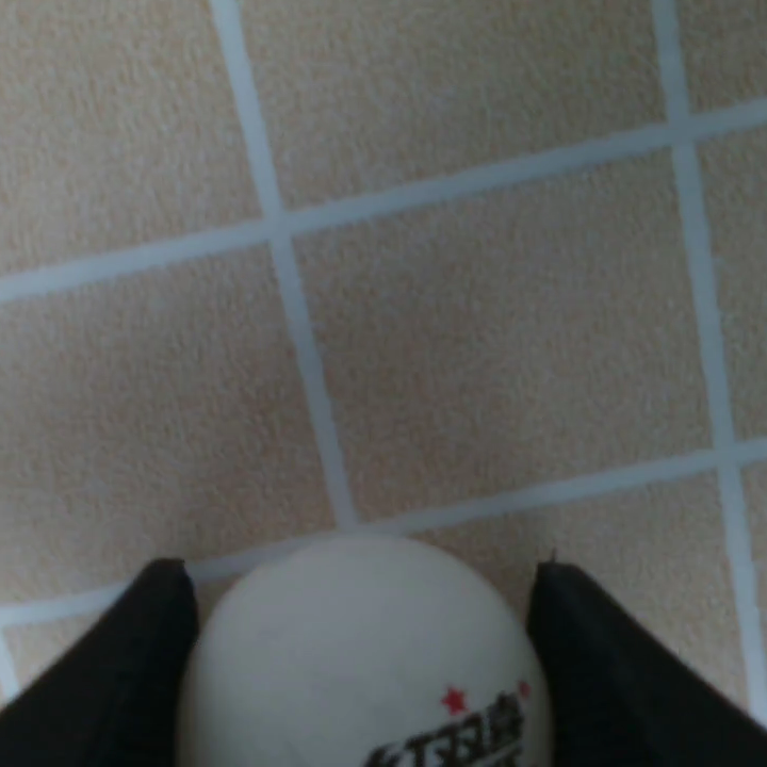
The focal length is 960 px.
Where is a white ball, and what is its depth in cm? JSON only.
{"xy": [363, 667], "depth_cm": 9.0}
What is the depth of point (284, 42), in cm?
10.7
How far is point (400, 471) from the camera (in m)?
0.118
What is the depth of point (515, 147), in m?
0.110
